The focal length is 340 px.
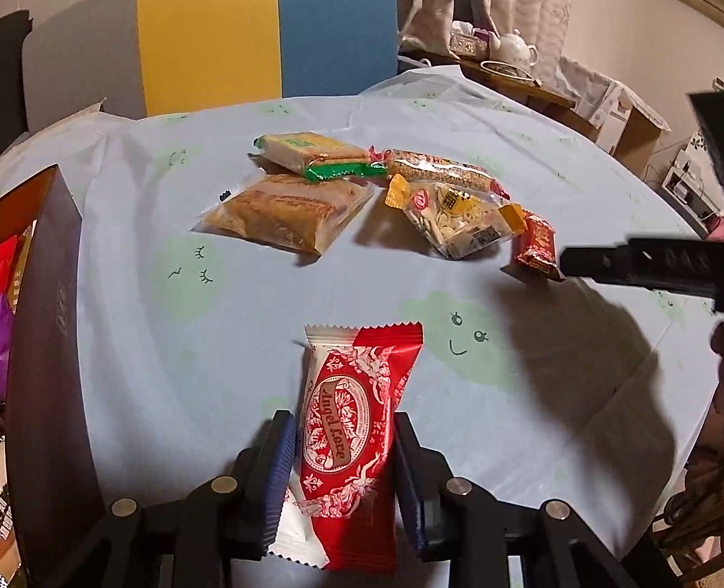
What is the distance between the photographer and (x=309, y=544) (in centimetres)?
8.3

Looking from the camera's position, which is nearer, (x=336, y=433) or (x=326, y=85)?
(x=336, y=433)

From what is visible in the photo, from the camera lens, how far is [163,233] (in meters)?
0.188

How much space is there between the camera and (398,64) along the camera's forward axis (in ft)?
2.954

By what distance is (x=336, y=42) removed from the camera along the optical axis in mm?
778

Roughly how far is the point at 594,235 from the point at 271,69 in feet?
2.883

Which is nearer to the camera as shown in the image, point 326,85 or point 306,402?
point 306,402

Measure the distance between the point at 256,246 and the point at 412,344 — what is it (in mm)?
111

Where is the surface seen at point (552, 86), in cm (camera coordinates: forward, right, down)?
(132.1, 100.2, -111.2)

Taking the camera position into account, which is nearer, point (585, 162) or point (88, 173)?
point (88, 173)

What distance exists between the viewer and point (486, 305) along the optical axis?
0.178 meters

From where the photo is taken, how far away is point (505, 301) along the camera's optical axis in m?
0.183

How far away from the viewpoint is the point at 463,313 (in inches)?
6.75

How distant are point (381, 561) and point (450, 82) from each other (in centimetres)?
94.0

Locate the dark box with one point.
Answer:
(45, 332)

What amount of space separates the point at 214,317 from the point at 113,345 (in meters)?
0.055

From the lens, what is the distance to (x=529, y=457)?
12.0 cm

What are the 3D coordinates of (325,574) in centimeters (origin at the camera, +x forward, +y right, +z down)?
(8.3, -1.1, 9.2)
